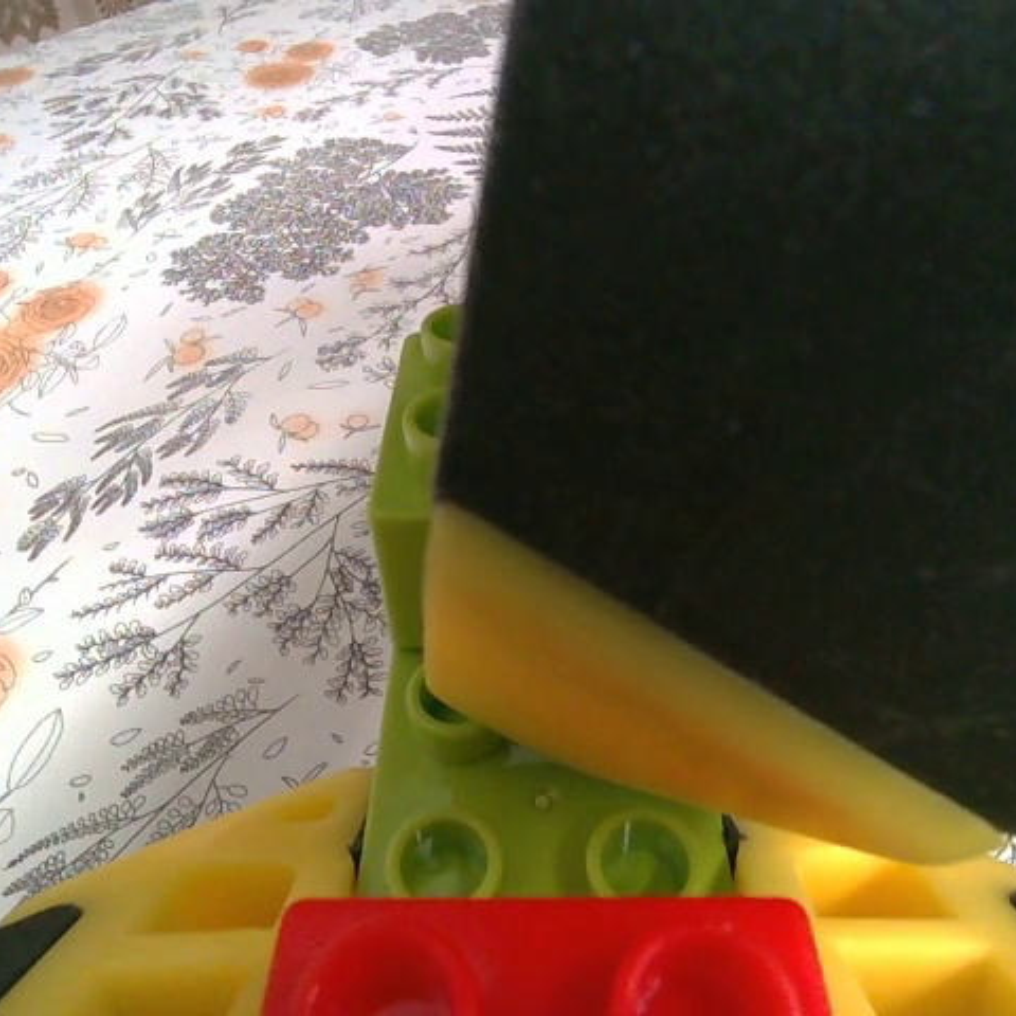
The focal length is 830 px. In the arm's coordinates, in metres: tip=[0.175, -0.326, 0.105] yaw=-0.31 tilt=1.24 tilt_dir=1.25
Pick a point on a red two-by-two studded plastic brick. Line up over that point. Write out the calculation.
Red two-by-two studded plastic brick: pixel (727, 953)
Where the gripper would land: (541, 810)
Error right in the image ≈ 0.010 m
Error up in the image ≈ -0.026 m
Image right, in the arm's axes = (cos(yaw), sin(yaw)) = (cos(-0.31), sin(-0.31)) = (0.952, -0.305)
Image up, in the arm's axes = (-sin(yaw), cos(yaw)) = (0.305, 0.952)
Move = error right × image right + error up × image up = 0.010 × (0.952, -0.305) + (-0.026) × (0.305, 0.952) = (0.002, -0.028) m
New position = tip + move = (0.175, -0.326) + (0.002, -0.028) = (0.177, -0.354) m
Length of the move = √(0.002² + (-0.028)²) = 0.028 m
Lined up to begin with (within 0.02 m)? 0.028 ≥ 0.02, so no
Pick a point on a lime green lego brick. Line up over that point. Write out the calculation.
Lime green lego brick: pixel (403, 481)
Where the gripper would land: (541, 810)
Error right in the image ≈ -0.012 m
Error up in the image ≈ 0.013 m
Image right, in the arm's axes = (cos(yaw), sin(yaw)) = (cos(-0.31), sin(-0.31)) = (0.952, -0.305)
Image up, in the arm's axes = (-sin(yaw), cos(yaw)) = (0.305, 0.952)
Move = error right × image right + error up × image up = -0.012 × (0.952, -0.305) + 0.013 × (0.305, 0.952) = (-0.007, 0.016) m
New position = tip + move = (0.175, -0.326) + (-0.007, 0.016) = (0.168, -0.310) m
Length of the move = √((-0.007)² + 0.016²) = 0.017 m
Lined up to begin with (within 0.02 m)? 0.017 < 0.02, so yes
